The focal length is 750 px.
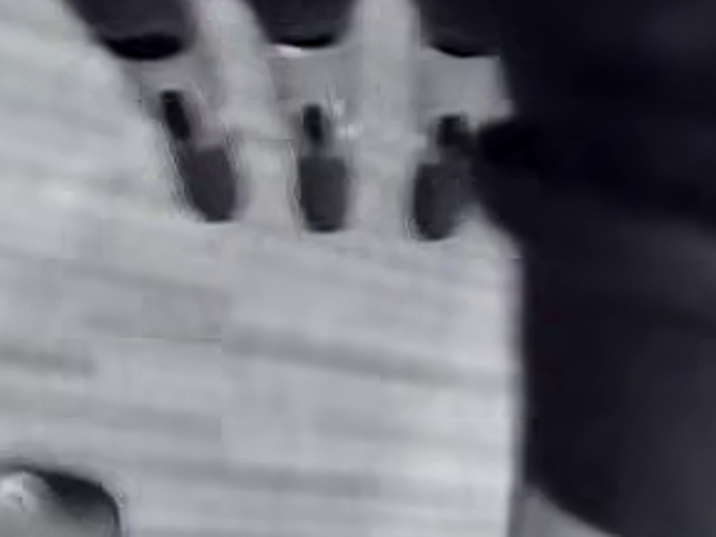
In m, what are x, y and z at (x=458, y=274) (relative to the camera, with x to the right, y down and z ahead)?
(0.085, 0.006, 0.638)

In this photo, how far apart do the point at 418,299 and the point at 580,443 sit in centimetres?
50.8

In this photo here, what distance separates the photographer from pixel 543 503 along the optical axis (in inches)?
4.59

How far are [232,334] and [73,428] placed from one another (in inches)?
4.90

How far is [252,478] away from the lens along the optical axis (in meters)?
0.53

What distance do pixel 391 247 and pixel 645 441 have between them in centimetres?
51.5

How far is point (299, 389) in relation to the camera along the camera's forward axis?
55.5cm

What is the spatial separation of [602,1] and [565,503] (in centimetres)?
7.0

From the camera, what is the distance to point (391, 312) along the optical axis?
601 millimetres

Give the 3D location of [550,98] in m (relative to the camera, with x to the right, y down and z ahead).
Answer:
(0.025, -0.021, 0.100)

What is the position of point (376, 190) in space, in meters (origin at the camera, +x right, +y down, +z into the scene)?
(0.016, -0.061, 0.629)

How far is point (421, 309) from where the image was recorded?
0.61m

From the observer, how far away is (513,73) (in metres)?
0.10

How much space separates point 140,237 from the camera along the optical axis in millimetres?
548

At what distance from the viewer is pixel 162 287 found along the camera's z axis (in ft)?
1.78

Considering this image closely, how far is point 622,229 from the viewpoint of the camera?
0.308 feet

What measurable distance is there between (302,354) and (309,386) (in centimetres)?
2.5
